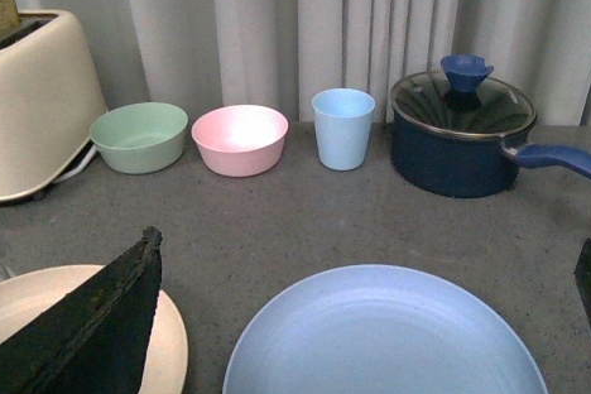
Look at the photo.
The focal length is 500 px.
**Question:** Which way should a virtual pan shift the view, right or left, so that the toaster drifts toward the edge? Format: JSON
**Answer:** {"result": "right"}

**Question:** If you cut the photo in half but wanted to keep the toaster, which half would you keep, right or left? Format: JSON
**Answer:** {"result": "left"}

